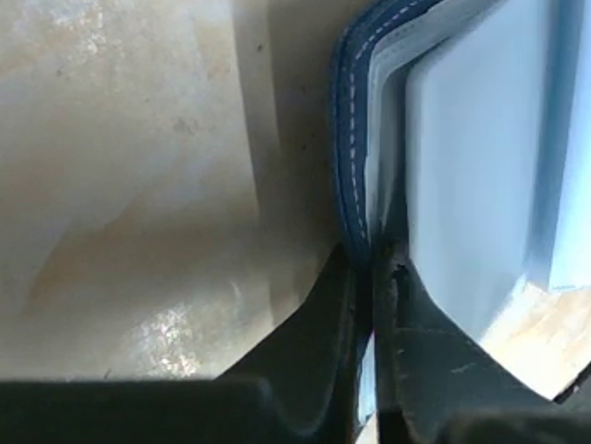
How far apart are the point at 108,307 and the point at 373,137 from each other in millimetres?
52

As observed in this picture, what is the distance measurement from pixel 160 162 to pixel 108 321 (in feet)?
0.091

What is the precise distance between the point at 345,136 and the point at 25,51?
0.180 feet

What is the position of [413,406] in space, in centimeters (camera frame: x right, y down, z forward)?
(1.2, 1.8, 7.3)

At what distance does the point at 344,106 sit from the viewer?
0.127m

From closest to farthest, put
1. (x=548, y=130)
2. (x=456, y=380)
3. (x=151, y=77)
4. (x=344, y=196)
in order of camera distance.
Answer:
(x=456, y=380) < (x=151, y=77) < (x=344, y=196) < (x=548, y=130)

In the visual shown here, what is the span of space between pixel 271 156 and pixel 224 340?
0.038 m

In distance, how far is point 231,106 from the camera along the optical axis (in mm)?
120

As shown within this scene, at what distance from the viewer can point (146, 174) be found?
0.115 metres

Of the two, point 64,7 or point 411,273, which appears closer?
point 64,7

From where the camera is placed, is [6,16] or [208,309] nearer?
[6,16]

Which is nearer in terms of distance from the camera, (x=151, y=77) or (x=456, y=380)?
(x=456, y=380)

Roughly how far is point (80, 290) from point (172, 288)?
0.057ft

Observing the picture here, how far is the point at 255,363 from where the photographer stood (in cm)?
9.2

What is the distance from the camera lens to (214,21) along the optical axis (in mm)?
110

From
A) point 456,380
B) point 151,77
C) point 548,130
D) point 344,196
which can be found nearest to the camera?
point 456,380

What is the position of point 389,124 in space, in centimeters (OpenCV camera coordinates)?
(1.7, -1.8, 13.3)

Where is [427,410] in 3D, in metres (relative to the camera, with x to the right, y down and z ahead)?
(0.013, 0.018, 0.072)

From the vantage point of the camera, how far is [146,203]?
0.386 feet

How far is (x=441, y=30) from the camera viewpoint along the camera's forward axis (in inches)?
5.20

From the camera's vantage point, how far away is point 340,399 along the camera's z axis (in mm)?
78

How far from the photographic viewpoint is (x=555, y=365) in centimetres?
28.4

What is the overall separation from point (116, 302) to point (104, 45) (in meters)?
0.043
